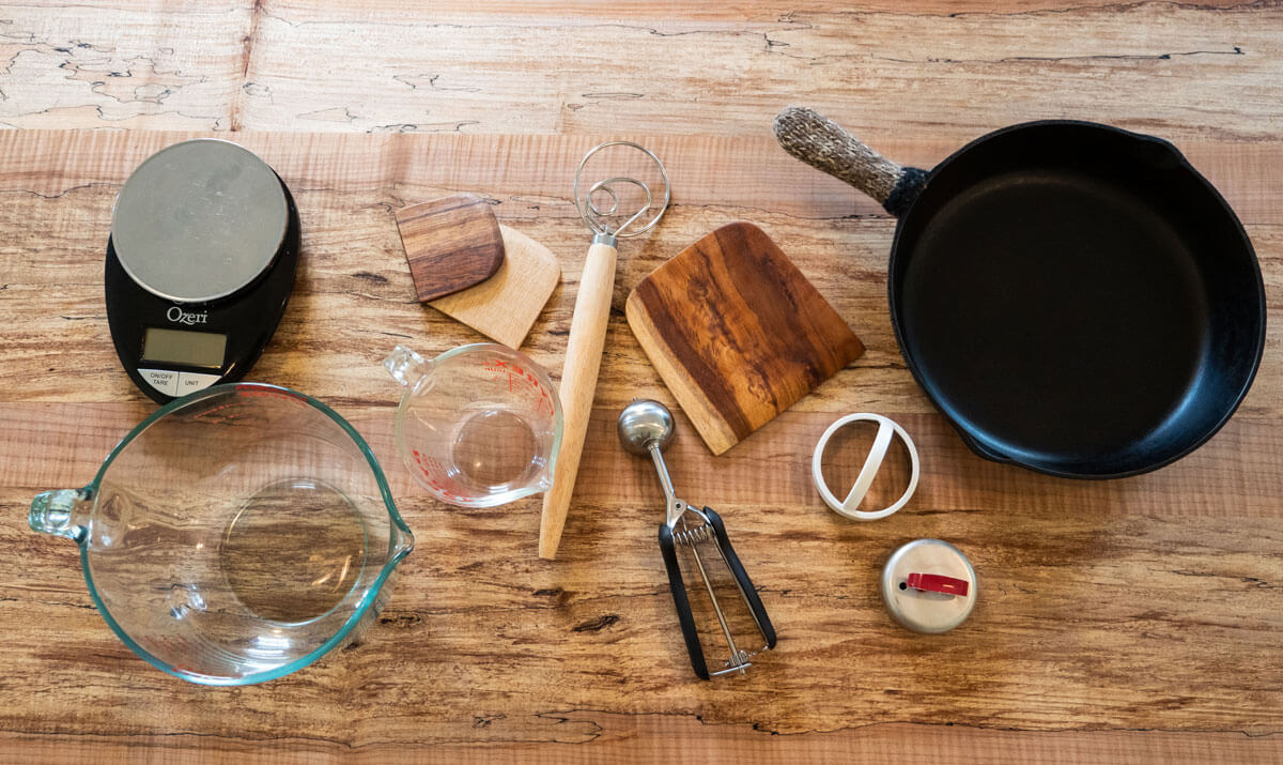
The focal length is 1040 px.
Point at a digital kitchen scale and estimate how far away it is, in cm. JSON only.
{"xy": [199, 264], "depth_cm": 80.3}
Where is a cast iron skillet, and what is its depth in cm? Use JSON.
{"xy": [1064, 289], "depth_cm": 83.8}
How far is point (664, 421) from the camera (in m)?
0.809
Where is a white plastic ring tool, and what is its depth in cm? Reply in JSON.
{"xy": [866, 470], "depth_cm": 76.9}
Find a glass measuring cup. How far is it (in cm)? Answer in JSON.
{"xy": [232, 533], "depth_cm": 80.6}
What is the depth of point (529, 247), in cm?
84.3
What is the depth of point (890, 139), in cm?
87.6
